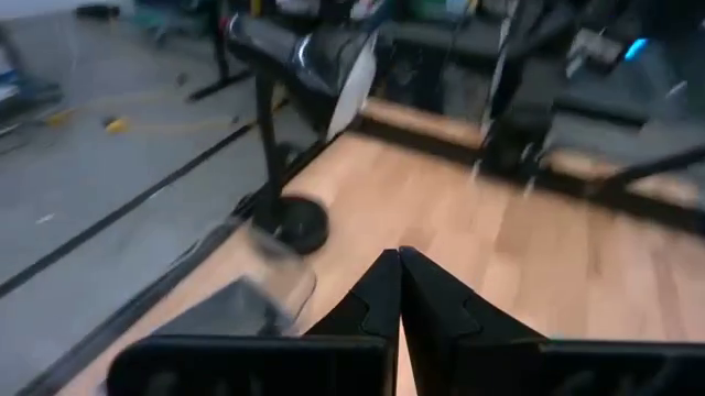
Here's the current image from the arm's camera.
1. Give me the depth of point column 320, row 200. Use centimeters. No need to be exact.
66
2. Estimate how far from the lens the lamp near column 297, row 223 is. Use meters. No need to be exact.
0.57
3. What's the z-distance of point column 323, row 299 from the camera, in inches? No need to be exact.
20
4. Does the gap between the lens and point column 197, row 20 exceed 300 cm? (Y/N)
Y
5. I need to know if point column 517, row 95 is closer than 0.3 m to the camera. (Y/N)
N
